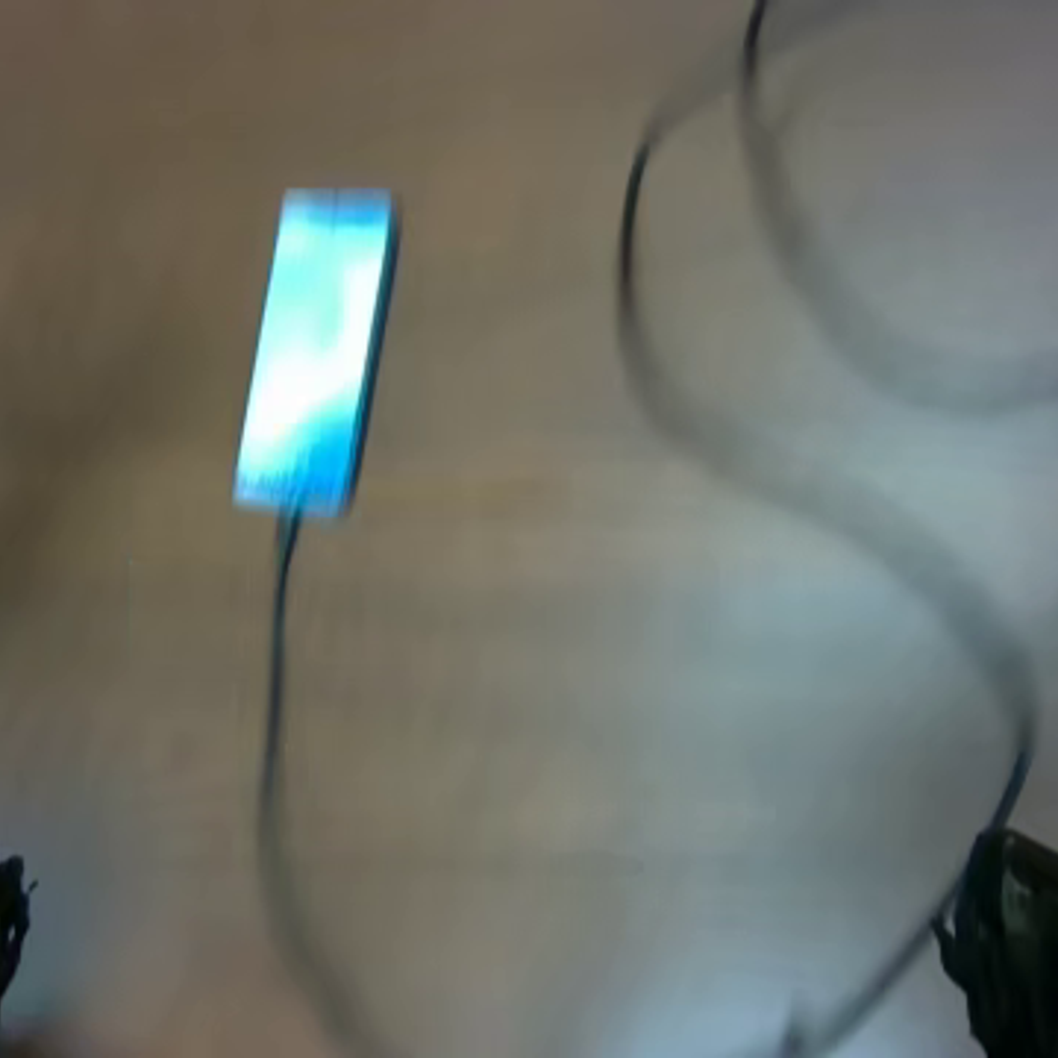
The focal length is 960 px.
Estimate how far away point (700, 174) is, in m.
0.448
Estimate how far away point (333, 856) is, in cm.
48.8
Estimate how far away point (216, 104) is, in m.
0.571
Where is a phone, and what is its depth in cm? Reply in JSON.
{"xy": [336, 248], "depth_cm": 51.8}
